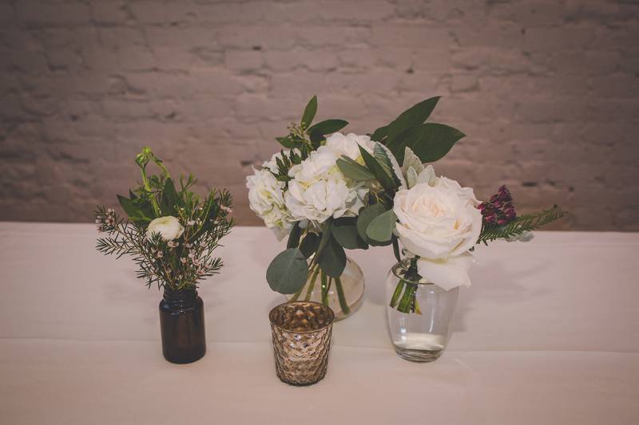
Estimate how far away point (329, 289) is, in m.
0.86
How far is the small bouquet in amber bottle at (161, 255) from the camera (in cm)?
72.1
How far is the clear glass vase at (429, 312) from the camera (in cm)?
73.9
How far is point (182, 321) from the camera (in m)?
0.73
